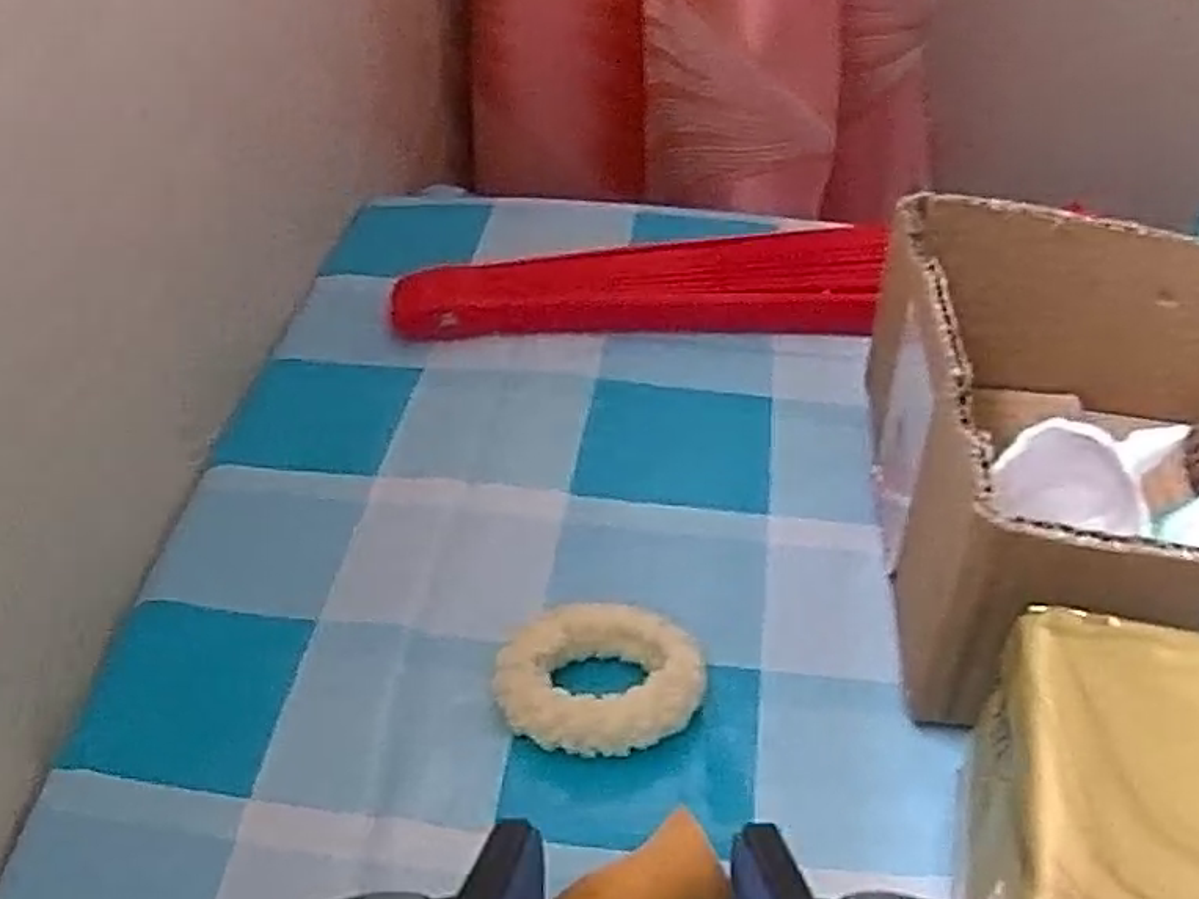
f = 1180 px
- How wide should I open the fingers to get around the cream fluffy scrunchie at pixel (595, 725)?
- 47 millimeters
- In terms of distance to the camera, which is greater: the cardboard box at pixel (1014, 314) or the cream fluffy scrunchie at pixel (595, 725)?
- The cardboard box
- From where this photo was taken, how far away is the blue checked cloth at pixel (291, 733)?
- 263 millimeters
